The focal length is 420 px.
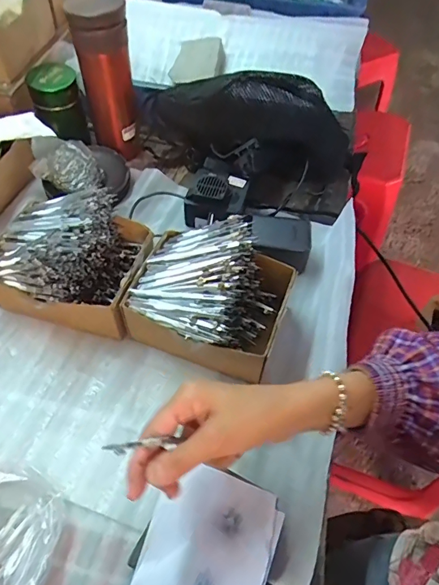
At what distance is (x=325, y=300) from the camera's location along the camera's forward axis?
0.506 m

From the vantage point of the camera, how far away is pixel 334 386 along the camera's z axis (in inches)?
12.58

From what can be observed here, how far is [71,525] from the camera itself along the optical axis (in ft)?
1.233

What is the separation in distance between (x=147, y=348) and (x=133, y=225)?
145mm

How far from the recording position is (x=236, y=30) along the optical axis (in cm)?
63.9

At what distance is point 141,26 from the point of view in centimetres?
66.6

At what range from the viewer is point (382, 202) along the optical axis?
3.071ft

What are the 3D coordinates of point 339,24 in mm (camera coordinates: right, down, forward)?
(180, -403, 637)

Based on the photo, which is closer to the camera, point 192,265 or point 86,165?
point 192,265

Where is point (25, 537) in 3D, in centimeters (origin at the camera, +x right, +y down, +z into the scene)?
(-16.2, 20.5, 35.5)

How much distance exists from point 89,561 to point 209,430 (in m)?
0.186

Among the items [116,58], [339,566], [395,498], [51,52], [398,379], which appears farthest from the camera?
[395,498]

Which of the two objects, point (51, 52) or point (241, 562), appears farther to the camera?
point (51, 52)

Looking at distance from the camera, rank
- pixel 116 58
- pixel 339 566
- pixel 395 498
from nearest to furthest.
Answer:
pixel 339 566
pixel 116 58
pixel 395 498

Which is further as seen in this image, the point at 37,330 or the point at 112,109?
the point at 112,109

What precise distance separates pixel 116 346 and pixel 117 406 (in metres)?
0.070

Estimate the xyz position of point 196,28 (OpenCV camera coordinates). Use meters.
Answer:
(-0.035, -0.408, 0.656)

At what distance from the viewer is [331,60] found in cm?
63.5

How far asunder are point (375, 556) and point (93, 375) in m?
0.373

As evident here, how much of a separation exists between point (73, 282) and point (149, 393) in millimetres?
143

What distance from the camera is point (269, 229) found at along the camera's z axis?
53.0cm

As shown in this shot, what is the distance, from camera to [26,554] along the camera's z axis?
1.146 ft

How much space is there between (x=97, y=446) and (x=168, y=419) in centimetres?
14.6
